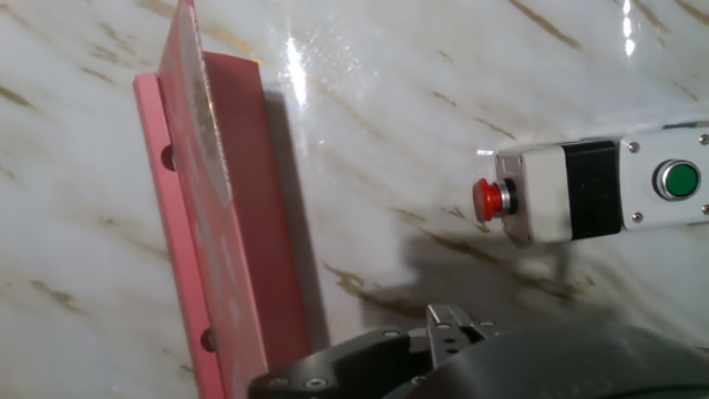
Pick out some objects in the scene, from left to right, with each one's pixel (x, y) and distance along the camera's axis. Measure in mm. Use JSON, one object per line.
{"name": "pink metal bracket", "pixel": [213, 160], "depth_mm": 256}
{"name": "push button control box", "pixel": [586, 188], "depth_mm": 373}

